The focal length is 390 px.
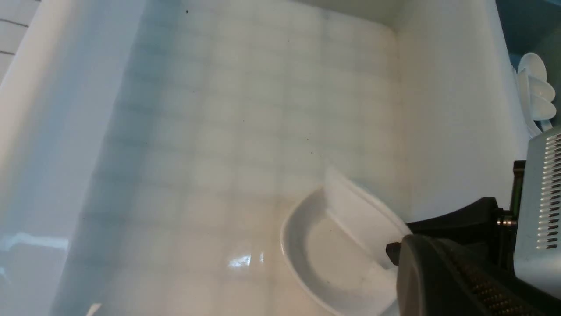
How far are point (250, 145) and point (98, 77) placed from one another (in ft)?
0.525

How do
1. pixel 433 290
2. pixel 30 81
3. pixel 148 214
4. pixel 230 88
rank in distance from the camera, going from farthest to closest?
pixel 230 88
pixel 148 214
pixel 30 81
pixel 433 290

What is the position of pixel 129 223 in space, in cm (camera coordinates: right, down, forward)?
(-14.0, 5.6, 36.5)

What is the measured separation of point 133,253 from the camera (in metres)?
0.355

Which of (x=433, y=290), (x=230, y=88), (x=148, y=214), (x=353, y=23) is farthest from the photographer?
(x=353, y=23)

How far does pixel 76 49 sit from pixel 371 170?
0.316m

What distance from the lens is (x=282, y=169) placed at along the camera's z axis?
42.7 cm

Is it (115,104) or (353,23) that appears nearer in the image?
(115,104)

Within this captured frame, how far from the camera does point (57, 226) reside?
0.342 metres

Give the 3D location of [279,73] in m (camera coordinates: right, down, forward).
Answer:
(-0.003, -0.108, 0.480)

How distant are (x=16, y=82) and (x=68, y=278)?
169 millimetres

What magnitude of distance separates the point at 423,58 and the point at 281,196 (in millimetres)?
248

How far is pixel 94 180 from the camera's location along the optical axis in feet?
1.230

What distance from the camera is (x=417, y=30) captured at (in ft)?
1.672

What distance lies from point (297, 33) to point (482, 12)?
8.42 inches

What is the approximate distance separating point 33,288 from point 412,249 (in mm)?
325

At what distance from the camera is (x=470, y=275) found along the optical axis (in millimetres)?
91

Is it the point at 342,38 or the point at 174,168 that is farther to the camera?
the point at 342,38

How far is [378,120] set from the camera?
0.488 m

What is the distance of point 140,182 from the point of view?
15.14 inches

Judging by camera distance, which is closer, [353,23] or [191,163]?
[191,163]

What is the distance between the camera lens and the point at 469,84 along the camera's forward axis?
1.306 ft

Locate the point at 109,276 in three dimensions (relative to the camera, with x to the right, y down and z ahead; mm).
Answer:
(-148, 98, 342)
